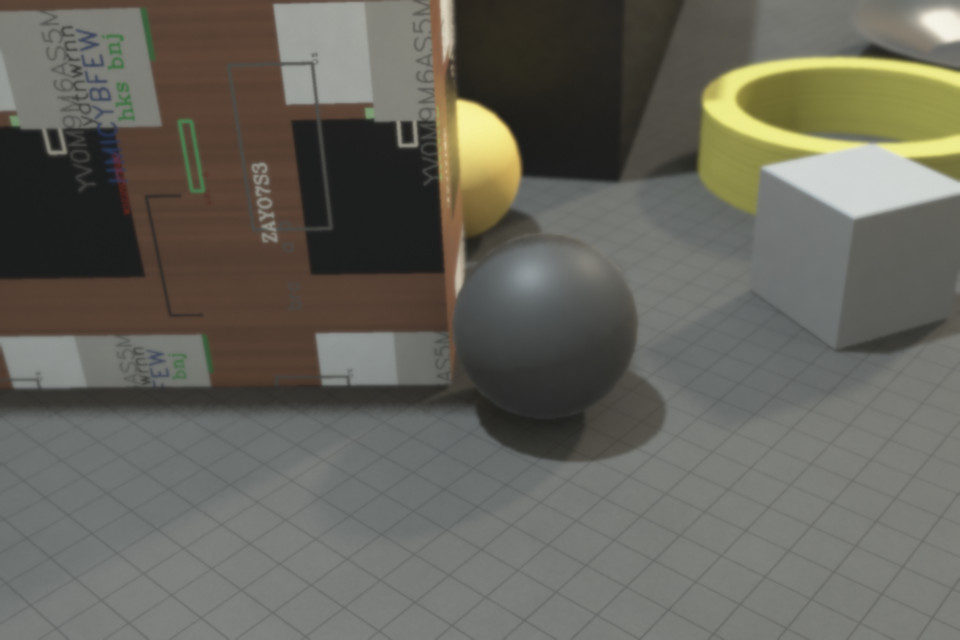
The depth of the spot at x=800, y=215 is 258 millimetres.
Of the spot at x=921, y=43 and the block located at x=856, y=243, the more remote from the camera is the spot at x=921, y=43.
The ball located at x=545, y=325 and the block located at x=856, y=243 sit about 80 millimetres from each other.
